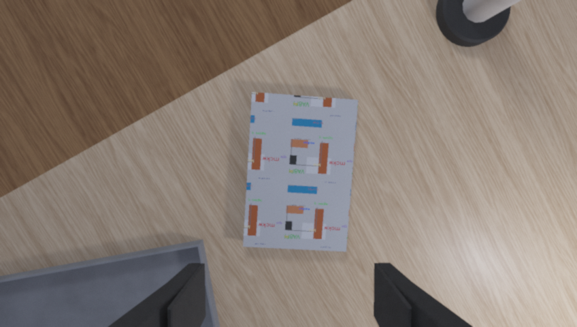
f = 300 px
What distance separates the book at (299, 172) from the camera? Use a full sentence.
The range from the camera to the book at (299, 172) is 394 millimeters.
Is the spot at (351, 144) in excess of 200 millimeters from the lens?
yes
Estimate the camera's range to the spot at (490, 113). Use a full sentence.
Along the camera's viewing axis, the spot at (490, 113) is 416 millimeters out.
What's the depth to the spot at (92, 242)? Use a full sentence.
The depth of the spot at (92, 242) is 403 millimeters.
